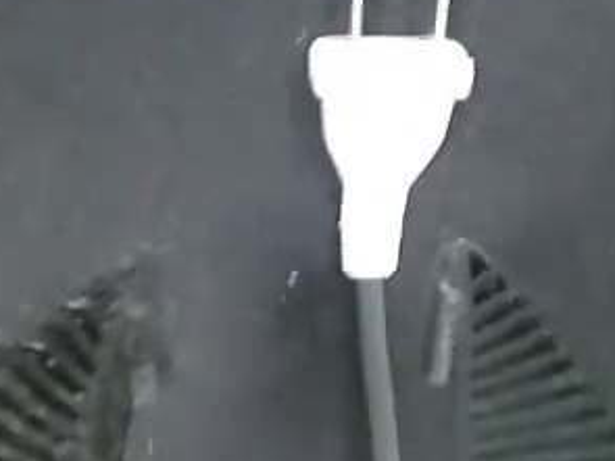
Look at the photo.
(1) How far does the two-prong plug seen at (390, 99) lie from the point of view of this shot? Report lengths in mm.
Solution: 146 mm
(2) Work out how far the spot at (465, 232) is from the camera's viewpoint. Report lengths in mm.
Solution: 167 mm
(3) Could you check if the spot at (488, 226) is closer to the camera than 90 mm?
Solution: no
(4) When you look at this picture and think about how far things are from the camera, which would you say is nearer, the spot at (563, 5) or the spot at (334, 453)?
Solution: the spot at (563, 5)
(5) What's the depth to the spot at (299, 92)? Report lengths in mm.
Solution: 151 mm
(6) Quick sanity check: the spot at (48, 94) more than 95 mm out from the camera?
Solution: yes
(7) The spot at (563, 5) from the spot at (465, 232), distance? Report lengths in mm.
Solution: 41 mm
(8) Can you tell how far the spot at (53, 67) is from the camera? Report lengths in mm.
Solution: 144 mm
